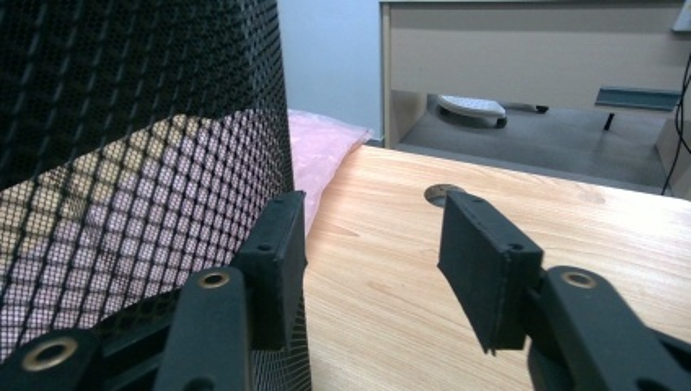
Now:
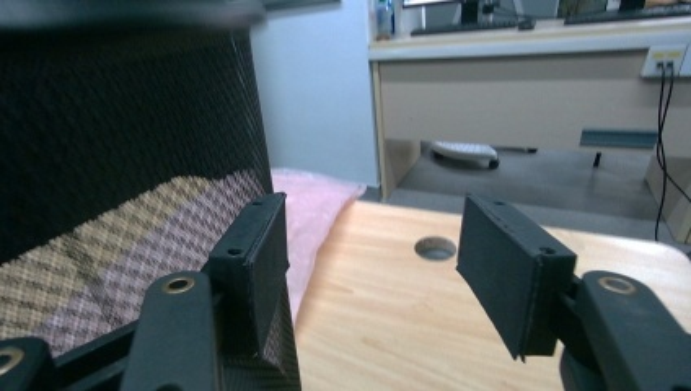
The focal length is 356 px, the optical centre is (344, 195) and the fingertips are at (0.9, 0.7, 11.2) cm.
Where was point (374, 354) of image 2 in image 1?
[380, 298]
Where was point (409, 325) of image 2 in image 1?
[417, 270]
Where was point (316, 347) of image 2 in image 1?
[319, 289]
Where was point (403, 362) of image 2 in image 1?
[411, 307]
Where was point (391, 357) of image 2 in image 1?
[398, 302]
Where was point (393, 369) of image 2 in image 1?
[400, 313]
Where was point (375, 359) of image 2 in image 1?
[381, 303]
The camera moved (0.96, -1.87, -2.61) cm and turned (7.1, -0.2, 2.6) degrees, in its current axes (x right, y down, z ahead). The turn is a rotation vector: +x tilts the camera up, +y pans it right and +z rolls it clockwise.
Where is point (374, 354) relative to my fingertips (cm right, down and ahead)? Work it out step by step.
In image 1: (380, 298)
Lens distortion: small
Without the rotation = (380, 298) rotated by (-7.1, 0.2, -2.6) degrees = (389, 346)
Disparity in x = 389 - 374 = 15 px
Pixels from centre = 389 - 344 = 45 px
Depth = (focal length * move right - pixels from centre * move ahead) / disparity = (356 * 0.96 - 45 * (-2.61)) / 15 = (341.76 - (-117.45)) / 15 = 459.21 / 15 = 30.6 cm
Right of the camera = (x - centre x) * depth / focal length = (374 - 344) * 30.6 / 356 = 2.6 cm
Down from the camera = (y - centre y) * depth / focal length = (354 - 195) * 30.6 / 356 = 13.7 cm
From the fingertips = (right, down, depth) - fingertips = (2.6, 13.7, 30.6) - (0.9, 0.7, 11.2) = (1.7, 13.0, 19.4) cm
Between the fingers? no
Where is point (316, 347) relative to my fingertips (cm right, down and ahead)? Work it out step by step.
In image 1: (319, 289)
Lens distortion: small, but there's too little parallax to triangulate reliably
Estimated depth: about 32.3 cm
Right of the camera = (x - centre x) * depth / focal length = (316 - 344) * 32.3 / 356 = -2.5 cm
Down from the camera = (y - centre y) * depth / focal length = (347 - 195) * 32.3 / 356 = 13.8 cm
From the fingertips = (right, down, depth) - fingertips = (-2.5, 13.8, 32.3) - (0.9, 0.7, 11.2) = (-3.4, 13.1, 21.1) cm
Between the fingers? no
